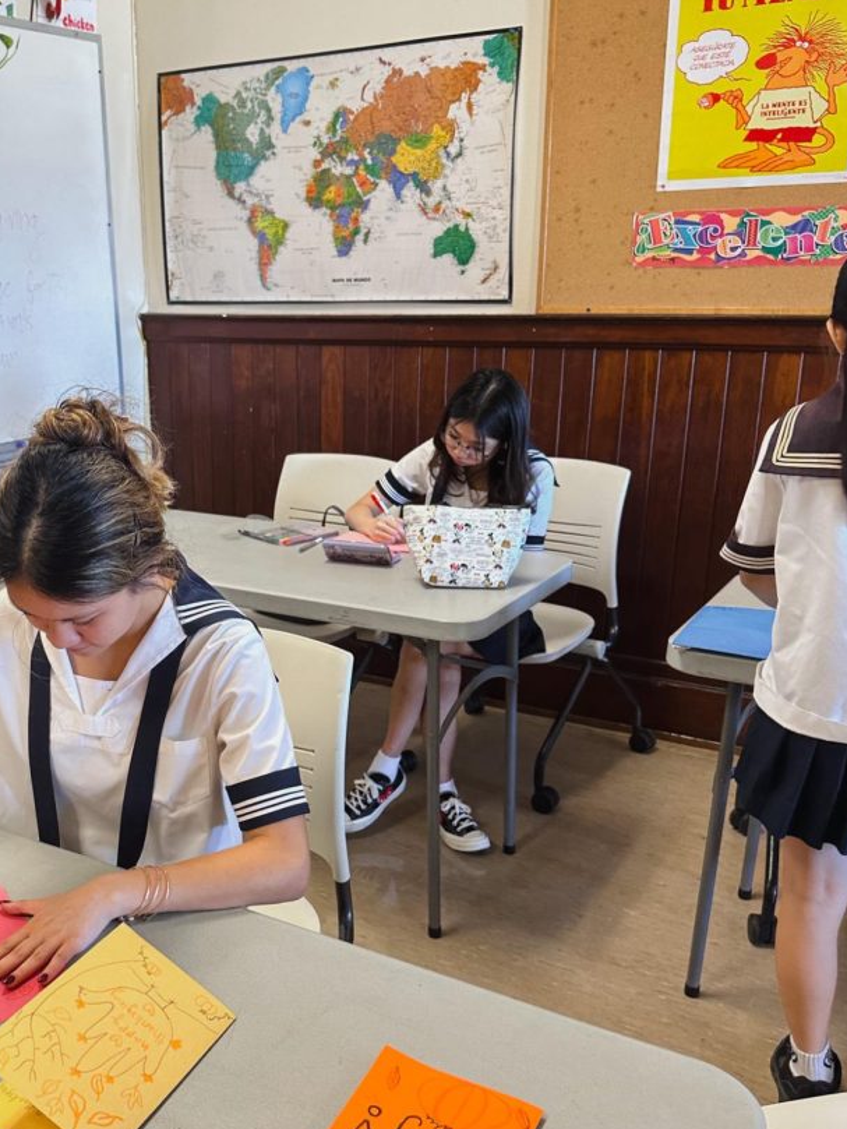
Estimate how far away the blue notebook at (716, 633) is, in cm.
191.9
